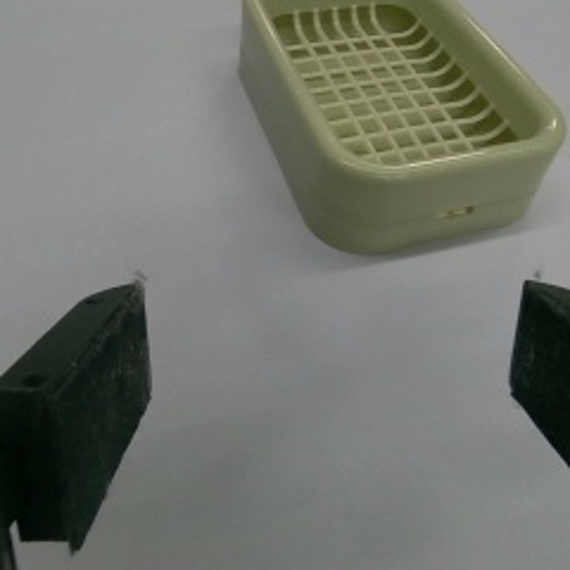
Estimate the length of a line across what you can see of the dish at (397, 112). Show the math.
Actual span ≈ 10.3 cm
Opposite edges: (262, 127), (566, 127)
Apparent span = 566 - 262 = 304 px
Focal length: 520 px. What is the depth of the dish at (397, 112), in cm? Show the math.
Depth = focal length × actual span / apparent span = 520 × 10.3 / 304 = 17.6 cm
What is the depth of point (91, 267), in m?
0.16
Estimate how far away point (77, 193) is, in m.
0.18
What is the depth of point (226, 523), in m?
0.12
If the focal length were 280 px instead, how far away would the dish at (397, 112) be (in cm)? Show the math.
Depth = focal length × actual span / apparent span = 280 × 10.3 / 304 = 9.5 cm
